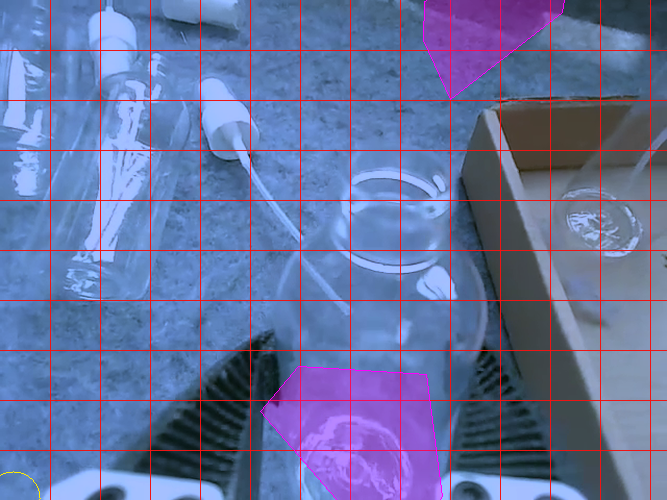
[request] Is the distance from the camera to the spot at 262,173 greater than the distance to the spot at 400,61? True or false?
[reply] false
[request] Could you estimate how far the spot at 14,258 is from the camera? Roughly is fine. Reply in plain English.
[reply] Along the camera's viewing axis, the spot at 14,258 is 19 centimetres out.
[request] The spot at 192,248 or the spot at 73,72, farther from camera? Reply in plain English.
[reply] Checking the spot at 192,248 against the spot at 73,72, the farther from the camera turns out to be the spot at 73,72.
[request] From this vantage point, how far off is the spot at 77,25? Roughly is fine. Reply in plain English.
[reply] The estimated depth of the spot at 77,25 from the camera is 26 centimetres.
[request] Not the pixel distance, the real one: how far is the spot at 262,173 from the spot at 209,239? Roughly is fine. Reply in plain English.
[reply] The distance from the spot at 262,173 to the spot at 209,239 is 4 centimetres.
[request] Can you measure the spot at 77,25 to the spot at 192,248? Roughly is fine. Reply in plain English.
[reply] The actual distance between the spot at 77,25 and the spot at 192,248 is close to 16 centimetres.
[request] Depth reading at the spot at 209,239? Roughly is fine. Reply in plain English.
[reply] The depth at the spot at 209,239 is 20 centimetres.
